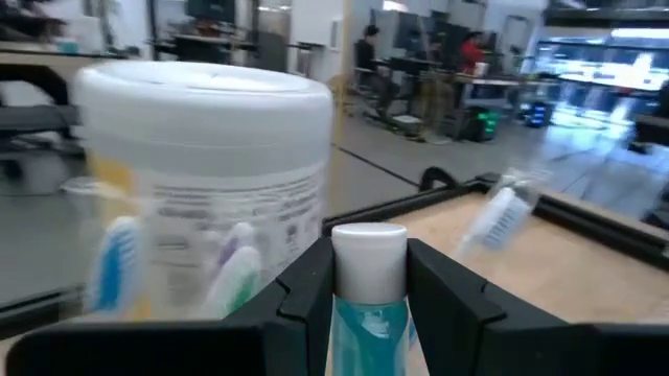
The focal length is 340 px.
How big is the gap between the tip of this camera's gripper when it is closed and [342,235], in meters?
0.018

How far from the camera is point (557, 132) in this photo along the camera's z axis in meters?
5.247

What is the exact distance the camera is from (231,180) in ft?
0.396

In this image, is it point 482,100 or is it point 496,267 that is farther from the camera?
point 482,100

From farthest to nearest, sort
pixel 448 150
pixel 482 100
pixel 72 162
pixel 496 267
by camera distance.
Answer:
pixel 482 100 → pixel 448 150 → pixel 72 162 → pixel 496 267

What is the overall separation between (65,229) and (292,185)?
2208 mm

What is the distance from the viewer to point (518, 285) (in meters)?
0.390

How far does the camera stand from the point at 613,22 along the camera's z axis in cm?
451.5

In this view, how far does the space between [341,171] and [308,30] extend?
11.482ft

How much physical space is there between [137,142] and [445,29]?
4931 millimetres

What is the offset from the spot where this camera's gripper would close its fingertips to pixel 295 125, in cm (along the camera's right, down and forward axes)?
(-2.6, -4.4, 1.7)

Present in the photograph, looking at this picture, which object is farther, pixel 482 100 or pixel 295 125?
pixel 482 100

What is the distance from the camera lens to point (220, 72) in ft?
0.532

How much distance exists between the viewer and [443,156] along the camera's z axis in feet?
12.740

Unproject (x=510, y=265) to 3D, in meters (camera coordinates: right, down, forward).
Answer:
(0.220, 0.094, 0.427)

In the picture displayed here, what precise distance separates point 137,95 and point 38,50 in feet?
7.842

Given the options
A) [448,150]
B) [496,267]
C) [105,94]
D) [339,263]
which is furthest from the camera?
[448,150]

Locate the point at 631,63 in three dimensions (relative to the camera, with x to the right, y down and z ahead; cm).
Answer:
(389.5, -169.6, 443.3)

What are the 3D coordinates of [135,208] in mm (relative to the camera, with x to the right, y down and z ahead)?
(-73, 6, 121)

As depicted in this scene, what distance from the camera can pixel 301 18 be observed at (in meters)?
5.511

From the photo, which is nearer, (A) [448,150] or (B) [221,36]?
(B) [221,36]

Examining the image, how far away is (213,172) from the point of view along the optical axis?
11.8 cm

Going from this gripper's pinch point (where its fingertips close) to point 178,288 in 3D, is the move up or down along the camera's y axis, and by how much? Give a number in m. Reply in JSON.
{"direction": "down", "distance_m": 0.021}

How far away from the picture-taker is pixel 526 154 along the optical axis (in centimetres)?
426.9

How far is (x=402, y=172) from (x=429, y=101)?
1.801m

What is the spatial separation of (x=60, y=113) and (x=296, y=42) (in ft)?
14.319

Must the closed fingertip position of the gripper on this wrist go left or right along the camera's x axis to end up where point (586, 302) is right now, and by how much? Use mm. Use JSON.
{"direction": "right", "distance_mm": 270}
